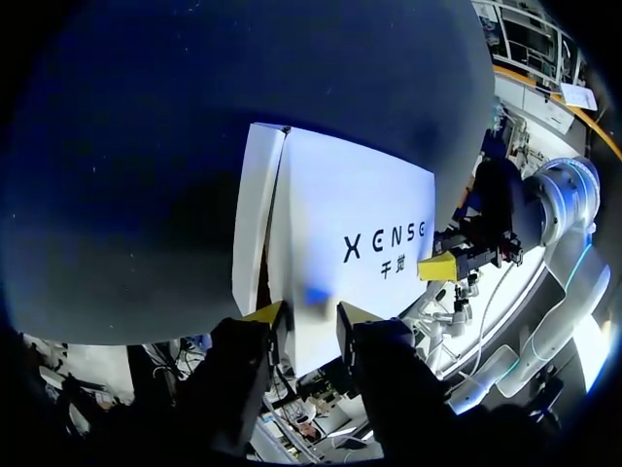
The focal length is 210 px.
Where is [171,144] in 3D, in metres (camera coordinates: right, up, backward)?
(-0.077, 0.046, -0.086)

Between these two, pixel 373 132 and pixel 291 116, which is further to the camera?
pixel 373 132

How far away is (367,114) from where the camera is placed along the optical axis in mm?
153

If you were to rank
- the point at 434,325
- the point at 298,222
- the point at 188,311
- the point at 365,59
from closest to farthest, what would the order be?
1. the point at 298,222
2. the point at 365,59
3. the point at 188,311
4. the point at 434,325

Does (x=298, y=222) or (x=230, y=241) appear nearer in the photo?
(x=298, y=222)

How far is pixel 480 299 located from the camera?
3066 mm

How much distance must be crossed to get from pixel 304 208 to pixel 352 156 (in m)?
0.04

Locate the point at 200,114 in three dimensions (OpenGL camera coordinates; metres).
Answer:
(-0.061, 0.062, -0.087)

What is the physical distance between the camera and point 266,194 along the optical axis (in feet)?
0.32

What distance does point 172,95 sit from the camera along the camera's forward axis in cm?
7.1

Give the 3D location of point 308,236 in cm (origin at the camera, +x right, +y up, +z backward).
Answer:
(-0.2, -0.4, -9.6)

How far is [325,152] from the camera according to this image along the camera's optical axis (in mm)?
96

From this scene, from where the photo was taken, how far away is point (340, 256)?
11.0 cm

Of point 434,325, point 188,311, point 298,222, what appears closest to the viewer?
point 298,222

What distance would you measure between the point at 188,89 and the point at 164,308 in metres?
0.17

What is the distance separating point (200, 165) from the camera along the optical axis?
10.4 centimetres

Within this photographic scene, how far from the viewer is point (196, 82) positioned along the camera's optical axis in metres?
0.07

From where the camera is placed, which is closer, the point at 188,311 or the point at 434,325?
the point at 188,311

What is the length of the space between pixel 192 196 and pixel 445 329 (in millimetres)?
1535

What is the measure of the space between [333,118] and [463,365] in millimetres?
5666

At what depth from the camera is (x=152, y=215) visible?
98 millimetres

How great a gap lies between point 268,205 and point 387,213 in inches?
3.13

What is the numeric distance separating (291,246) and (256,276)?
0.04 metres
